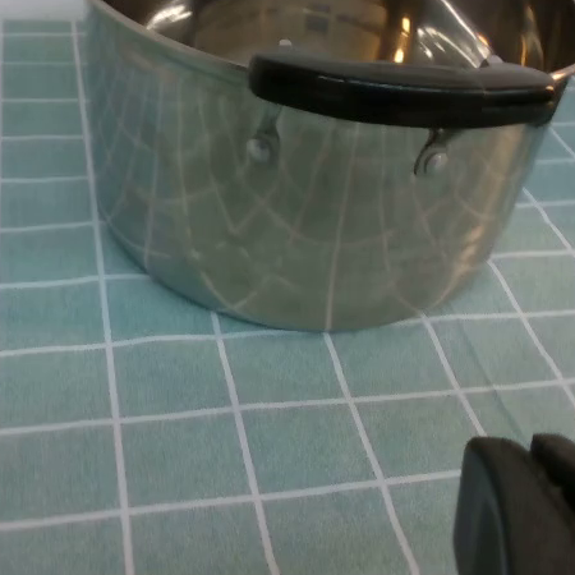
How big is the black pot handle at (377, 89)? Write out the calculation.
True size ≈ 6.8 cm
Opposite edges: (250, 80), (555, 102)
Size in the image = sqrt((555 - 250)^2 + (102 - 80)^2) = 306 px
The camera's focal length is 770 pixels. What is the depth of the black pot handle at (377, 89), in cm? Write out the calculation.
Depth = focal length * true size / size in the image = 770 * 6.8 / 306 = 17.1 cm
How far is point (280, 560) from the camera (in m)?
0.212
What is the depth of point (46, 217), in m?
0.305
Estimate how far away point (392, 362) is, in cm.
26.5
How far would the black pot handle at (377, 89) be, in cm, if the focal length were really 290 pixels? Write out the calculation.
Depth = focal length * true size / size in the image = 290 * 6.8 / 306 = 6.4 cm
